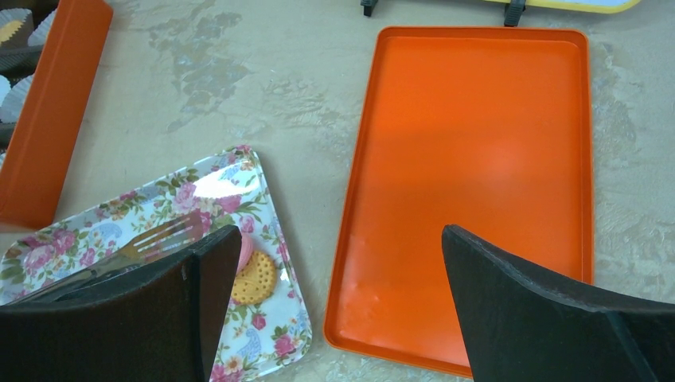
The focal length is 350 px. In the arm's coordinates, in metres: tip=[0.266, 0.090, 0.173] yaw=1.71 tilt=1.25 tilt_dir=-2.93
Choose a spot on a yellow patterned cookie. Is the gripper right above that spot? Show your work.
Yellow patterned cookie: at (256, 278)
Spot straight below the gripper: (379, 277)
Offset right in the picture ≈ -0.107 m
Offset up in the picture ≈ 0.000 m
Picture right, in the arm's axes = (cos(yaw), sin(yaw)) = (cos(1.71), sin(1.71)) = (-0.139, 0.990)
Picture up, in the arm's axes = (-sin(yaw), cos(yaw)) = (-0.990, -0.139)
Move = offset right × picture right + offset up × picture up = -0.107 × (-0.139, 0.990) + 0.000 × (-0.990, -0.139) = (0.015, -0.106) m
New position = tip + move = (0.266, 0.090) + (0.015, -0.106) = (0.281, -0.016) m
Length of the move = √(0.015² + (-0.106)²) = 0.107 m
Lined up (within 0.02 m)? 0.107 ≥ 0.02, so no
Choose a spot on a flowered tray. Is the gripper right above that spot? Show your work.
Flowered tray: at (219, 187)
Spot straight below the gripper: (379, 277)
Offset right in the picture ≈ -0.160 m
Offset up in the picture ≈ 0.093 m
Picture right, in the arm's axes = (cos(yaw), sin(yaw)) = (cos(1.71), sin(1.71)) = (-0.139, 0.990)
Picture up, in the arm's axes = (-sin(yaw), cos(yaw)) = (-0.990, -0.139)
Move = offset right × picture right + offset up × picture up = -0.160 × (-0.139, 0.990) + 0.093 × (-0.990, -0.139) = (-0.070, -0.171) m
New position = tip + move = (0.266, 0.090) + (-0.070, -0.171) = (0.196, -0.081) m
Length of the move = √((-0.070)² + (-0.171)²) = 0.185 m
Lined up (within 0.02 m)? 0.185 ≥ 0.02, so no
